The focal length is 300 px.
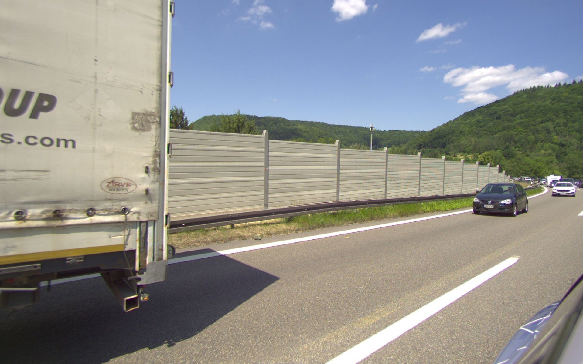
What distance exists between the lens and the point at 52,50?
82.9 inches

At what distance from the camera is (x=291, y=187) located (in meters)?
11.9

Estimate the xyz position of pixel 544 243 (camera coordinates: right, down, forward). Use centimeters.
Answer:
(615, 149, 720)

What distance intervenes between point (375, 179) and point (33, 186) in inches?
586

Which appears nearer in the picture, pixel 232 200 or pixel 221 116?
pixel 232 200

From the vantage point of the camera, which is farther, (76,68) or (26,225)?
(76,68)

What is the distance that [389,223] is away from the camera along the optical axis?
10.4m

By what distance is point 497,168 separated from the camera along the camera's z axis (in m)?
31.4

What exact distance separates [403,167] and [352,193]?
4.90 m

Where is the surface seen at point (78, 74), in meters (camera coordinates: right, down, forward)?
(-1.52, -0.73, 2.20)

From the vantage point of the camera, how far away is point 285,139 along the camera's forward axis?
37.9 ft

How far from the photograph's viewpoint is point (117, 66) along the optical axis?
92.7 inches

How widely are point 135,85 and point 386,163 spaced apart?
15.2 meters

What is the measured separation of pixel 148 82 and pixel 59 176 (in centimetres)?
97

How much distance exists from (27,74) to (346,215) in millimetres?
9681

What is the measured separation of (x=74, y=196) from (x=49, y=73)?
841mm

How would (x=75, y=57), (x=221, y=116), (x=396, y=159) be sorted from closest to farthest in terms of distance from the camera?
(x=75, y=57) → (x=396, y=159) → (x=221, y=116)

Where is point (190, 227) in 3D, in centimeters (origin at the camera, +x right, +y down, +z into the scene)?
(-236, 116, 732)

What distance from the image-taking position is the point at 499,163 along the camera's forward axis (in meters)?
32.4

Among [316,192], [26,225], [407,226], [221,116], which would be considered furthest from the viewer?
[221,116]

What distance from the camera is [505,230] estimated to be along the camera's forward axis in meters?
9.16

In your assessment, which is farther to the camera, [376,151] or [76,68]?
[376,151]

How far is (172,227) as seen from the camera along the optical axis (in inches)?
279
